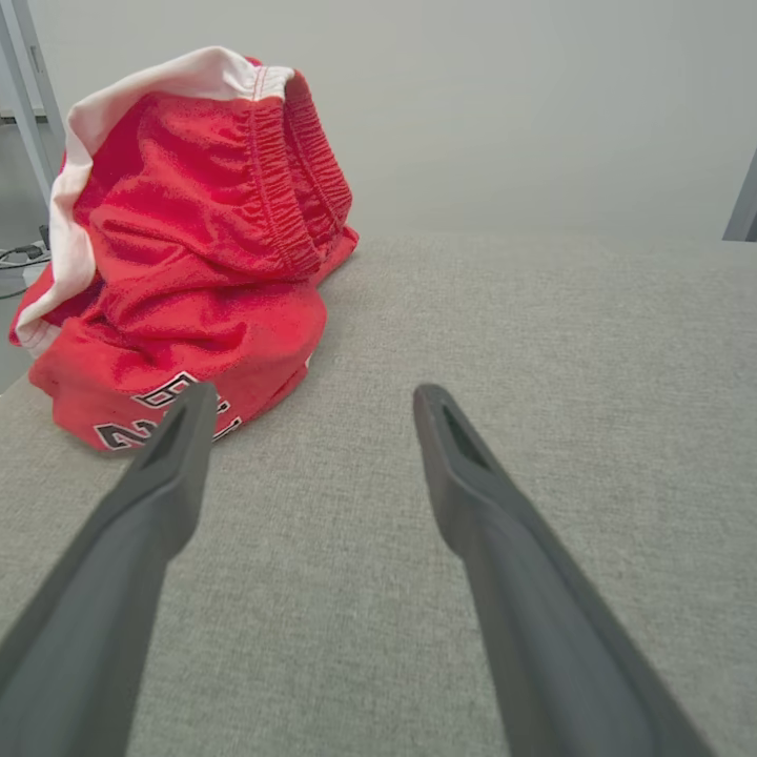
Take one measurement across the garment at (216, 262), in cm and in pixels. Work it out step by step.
Actual size: about 15.2 cm
Edges: (50, 219), (314, 288)
Apparent size = sqrt((314 - 50)^2 + (288 - 219)^2) = 273 px
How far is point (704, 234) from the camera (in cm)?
67.1
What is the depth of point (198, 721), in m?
0.16
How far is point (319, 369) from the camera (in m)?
0.29
